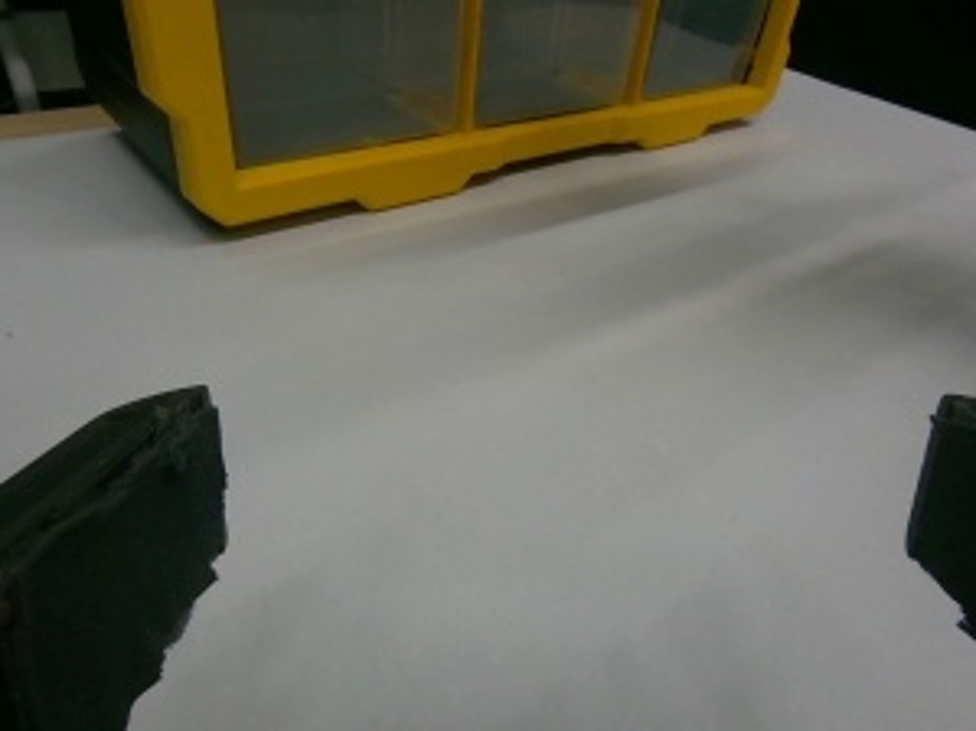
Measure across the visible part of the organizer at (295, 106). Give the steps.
Actual size ≈ 38.4 cm
Edge pixels: (109, 112), (755, 112)
Apparent size = 755 - 109 = 646 px
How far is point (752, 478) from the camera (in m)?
0.217
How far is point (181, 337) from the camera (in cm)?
23.8
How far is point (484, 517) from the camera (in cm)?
19.3
